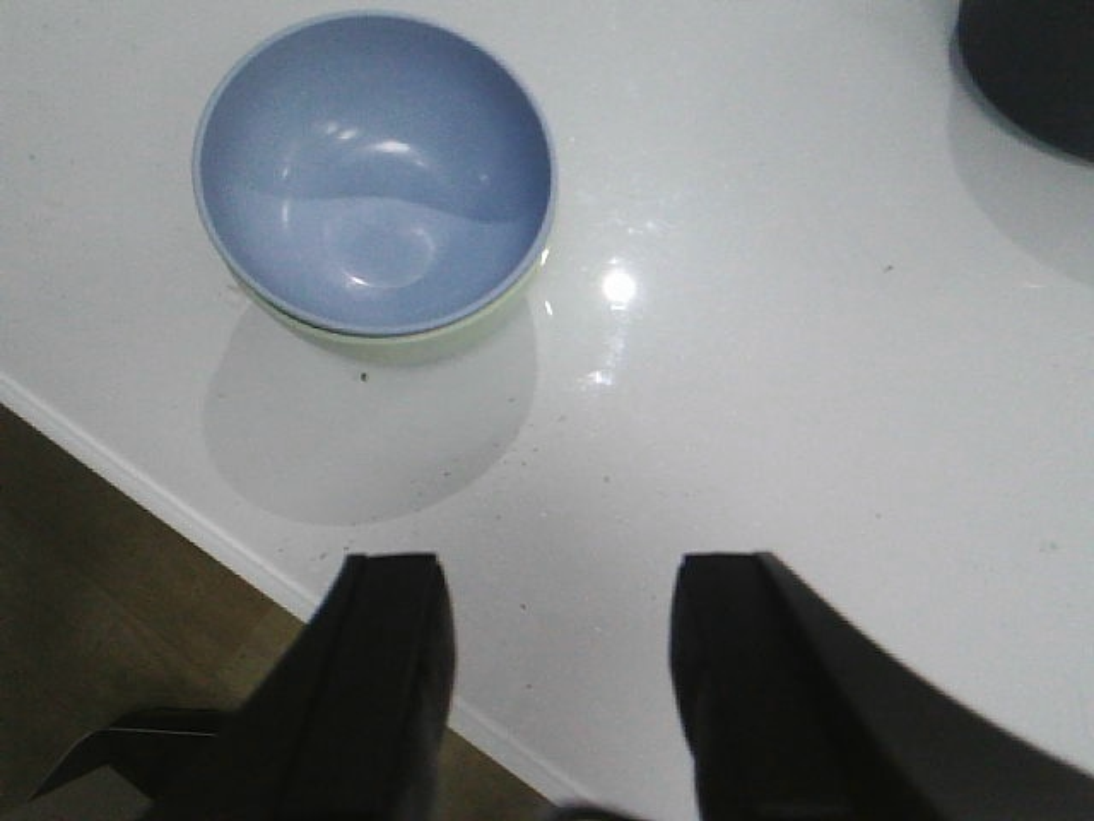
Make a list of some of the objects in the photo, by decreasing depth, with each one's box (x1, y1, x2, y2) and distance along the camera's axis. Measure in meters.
black cylindrical container: [957, 0, 1094, 161]; 0.401 m
blue bowl: [193, 12, 556, 337]; 0.375 m

